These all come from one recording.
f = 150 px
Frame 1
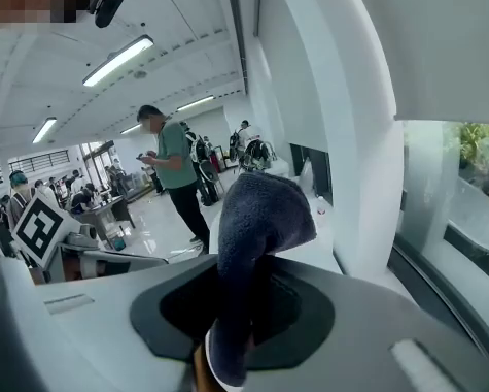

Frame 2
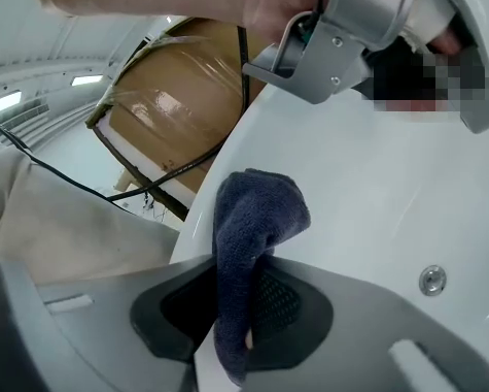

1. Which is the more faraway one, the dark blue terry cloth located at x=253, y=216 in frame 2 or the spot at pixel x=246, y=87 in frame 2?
The spot at pixel x=246, y=87 in frame 2.
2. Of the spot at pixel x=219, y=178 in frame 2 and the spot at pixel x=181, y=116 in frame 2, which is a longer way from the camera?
The spot at pixel x=181, y=116 in frame 2.
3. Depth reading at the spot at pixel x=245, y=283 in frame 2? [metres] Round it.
0.09 m.
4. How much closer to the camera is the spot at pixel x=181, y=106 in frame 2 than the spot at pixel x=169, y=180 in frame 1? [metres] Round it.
1.16 m.
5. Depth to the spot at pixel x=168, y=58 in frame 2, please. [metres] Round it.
0.14 m.
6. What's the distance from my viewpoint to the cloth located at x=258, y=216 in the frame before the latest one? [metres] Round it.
0.09 m.
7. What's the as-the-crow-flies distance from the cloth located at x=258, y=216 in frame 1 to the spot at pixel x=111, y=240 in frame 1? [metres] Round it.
3.31 m.
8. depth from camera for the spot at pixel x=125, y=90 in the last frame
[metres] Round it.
0.14 m.
